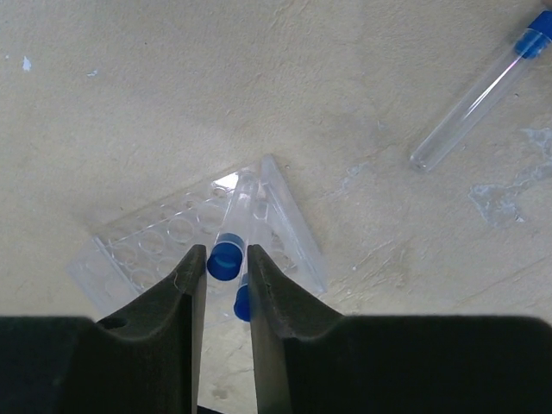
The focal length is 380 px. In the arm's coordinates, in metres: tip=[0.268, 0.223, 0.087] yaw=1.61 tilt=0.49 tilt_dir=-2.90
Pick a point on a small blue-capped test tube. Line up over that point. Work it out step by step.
Small blue-capped test tube: pixel (544, 30)
Going straight down, the gripper lands at: (226, 251)
Offset right in the picture ≈ 0.131 m
Offset up in the picture ≈ 0.081 m
Picture right, in the arm's axes = (cos(yaw), sin(yaw)) = (cos(1.61), sin(1.61)) = (-0.039, 0.999)
Picture up, in the arm's axes = (-sin(yaw), cos(yaw)) = (-0.999, -0.039)
Move = offset right × picture right + offset up × picture up = 0.131 × (-0.039, 0.999) + 0.081 × (-0.999, -0.039) = (-0.086, 0.128) m
Goal = tip + move = (0.268, 0.223) + (-0.086, 0.128) = (0.182, 0.351) m
Length of the move = √((-0.086)² + 0.128²) = 0.154 m
Already lined up (within 0.02 m)? 0.154 ≥ 0.02, so no
